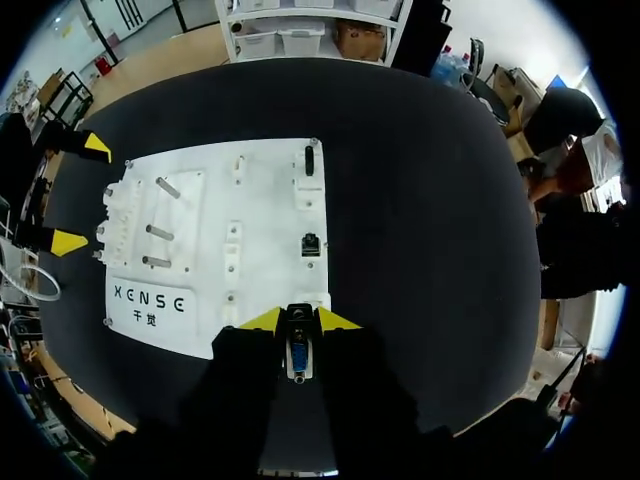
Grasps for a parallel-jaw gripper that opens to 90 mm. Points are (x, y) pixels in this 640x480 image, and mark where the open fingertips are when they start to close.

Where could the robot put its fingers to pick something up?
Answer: [[228, 166], [254, 174]]

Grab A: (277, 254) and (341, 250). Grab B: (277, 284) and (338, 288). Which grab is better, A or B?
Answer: A

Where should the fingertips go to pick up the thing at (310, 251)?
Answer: [[289, 249], [330, 249]]

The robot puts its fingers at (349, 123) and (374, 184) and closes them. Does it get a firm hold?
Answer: No

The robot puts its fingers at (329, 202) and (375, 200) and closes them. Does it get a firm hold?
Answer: No

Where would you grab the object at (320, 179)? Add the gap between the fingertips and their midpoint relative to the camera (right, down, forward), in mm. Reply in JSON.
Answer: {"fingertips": [[290, 188], [321, 151]], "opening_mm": 54, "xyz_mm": [-1, -64, 203]}

